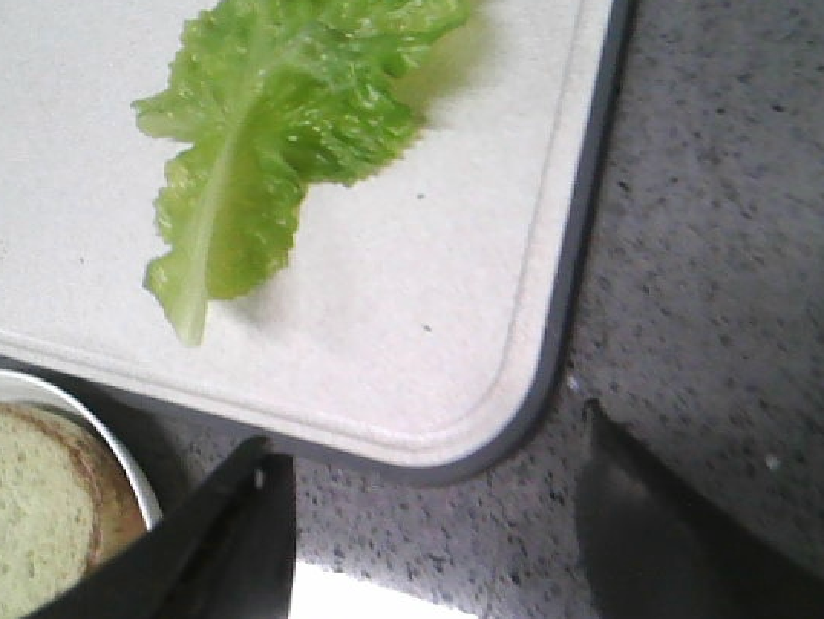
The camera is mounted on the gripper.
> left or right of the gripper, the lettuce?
left
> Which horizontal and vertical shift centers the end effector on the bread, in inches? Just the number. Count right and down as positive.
-4.9, 3.2
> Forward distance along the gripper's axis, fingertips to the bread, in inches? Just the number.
4.0
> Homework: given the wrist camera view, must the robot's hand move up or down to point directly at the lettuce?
up
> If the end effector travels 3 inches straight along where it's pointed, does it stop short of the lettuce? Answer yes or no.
yes
